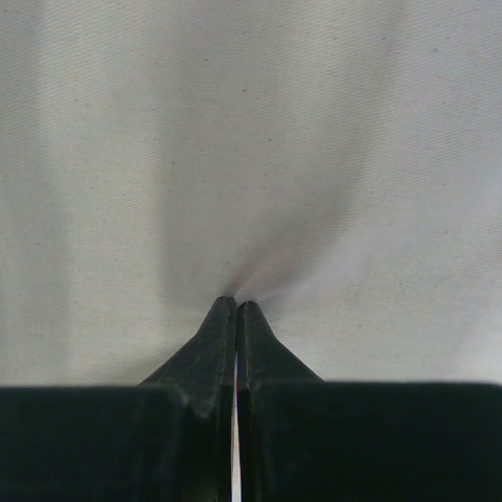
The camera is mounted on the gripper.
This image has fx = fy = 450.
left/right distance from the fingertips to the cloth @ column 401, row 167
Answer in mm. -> 47 to the right
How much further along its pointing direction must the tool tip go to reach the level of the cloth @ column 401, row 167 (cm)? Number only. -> 2.0
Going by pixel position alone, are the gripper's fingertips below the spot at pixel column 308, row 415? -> no
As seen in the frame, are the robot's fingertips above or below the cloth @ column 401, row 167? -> below
